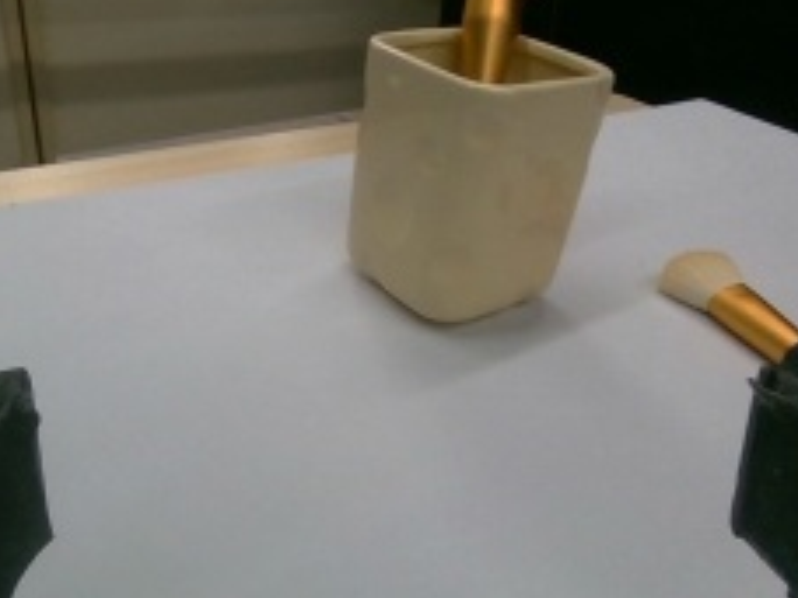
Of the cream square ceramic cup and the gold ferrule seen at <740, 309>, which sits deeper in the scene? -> The gold ferrule.
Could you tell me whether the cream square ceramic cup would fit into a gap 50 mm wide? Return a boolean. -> False
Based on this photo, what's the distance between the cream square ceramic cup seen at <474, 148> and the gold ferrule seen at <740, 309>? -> 161 mm.
